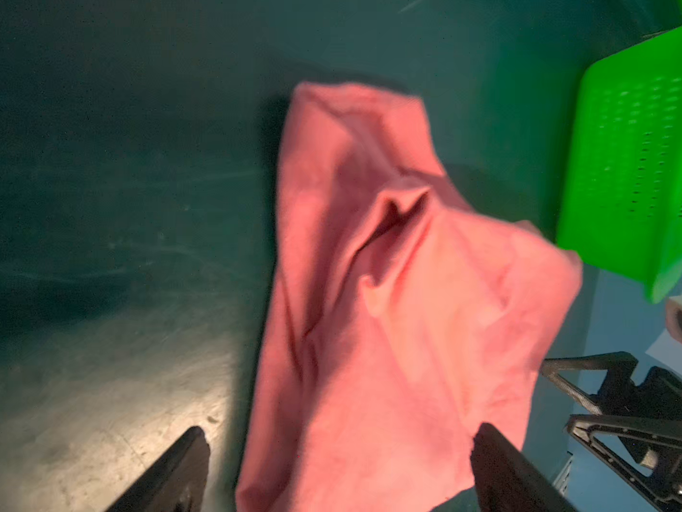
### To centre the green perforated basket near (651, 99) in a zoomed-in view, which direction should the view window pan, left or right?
right

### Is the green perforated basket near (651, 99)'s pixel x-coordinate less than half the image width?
no

